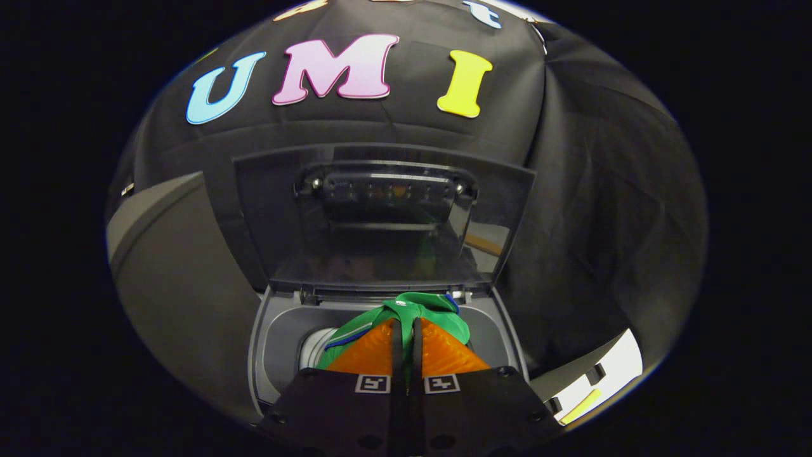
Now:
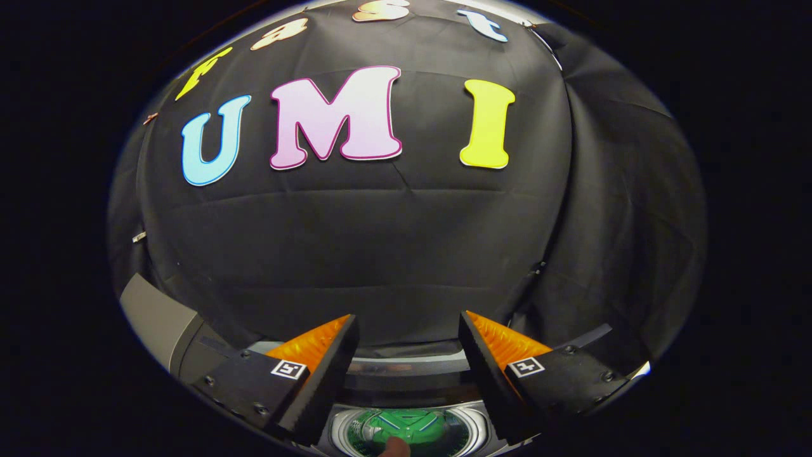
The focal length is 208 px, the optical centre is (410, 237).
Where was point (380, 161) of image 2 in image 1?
[370, 100]
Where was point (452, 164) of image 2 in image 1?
[430, 107]
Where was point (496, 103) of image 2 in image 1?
[474, 69]
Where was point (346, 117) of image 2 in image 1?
[347, 67]
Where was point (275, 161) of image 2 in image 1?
[277, 98]
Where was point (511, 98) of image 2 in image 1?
[489, 67]
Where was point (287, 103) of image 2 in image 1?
[297, 56]
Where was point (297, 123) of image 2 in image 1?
[304, 70]
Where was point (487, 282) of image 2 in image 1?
hidden
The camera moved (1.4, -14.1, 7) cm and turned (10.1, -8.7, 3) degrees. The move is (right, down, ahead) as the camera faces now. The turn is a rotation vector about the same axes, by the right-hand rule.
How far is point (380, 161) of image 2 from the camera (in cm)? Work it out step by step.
Match in image 1: (370, 100)
Lens distortion: too large to triangulate
Estimated depth ≈ 48.8 cm
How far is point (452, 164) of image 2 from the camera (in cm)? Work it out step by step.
Match in image 1: (430, 107)
Lens distortion: too large to triangulate
Estimated depth ≈ 51.4 cm
